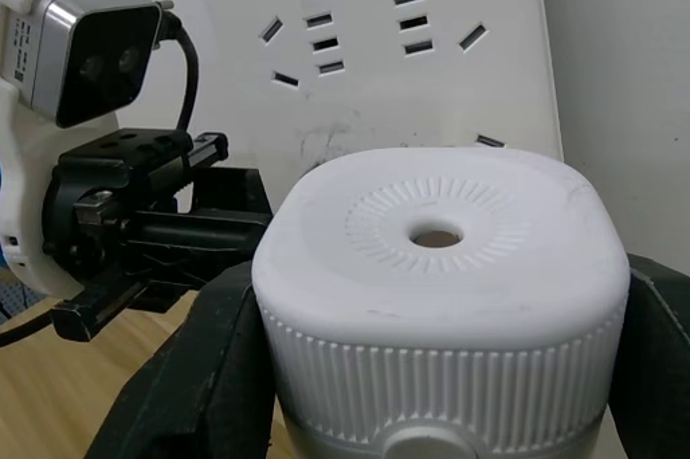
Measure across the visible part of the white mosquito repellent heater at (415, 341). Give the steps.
Actual span ≈ 4.9 cm
Edge pixels: (269, 341), (619, 341)
Span in pixels = 619 − 269 = 350 px
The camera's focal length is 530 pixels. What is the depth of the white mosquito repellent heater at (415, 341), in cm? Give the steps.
Distance from the camera = focal length × actual span / span in pixels = 530 × 4.9 / 350 = 7.4 cm
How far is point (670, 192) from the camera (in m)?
0.168
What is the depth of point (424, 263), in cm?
7.6
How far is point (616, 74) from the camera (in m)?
0.155
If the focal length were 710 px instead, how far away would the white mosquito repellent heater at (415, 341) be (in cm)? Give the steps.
Distance from the camera = focal length × actual span / span in pixels = 710 × 4.9 / 350 = 9.9 cm
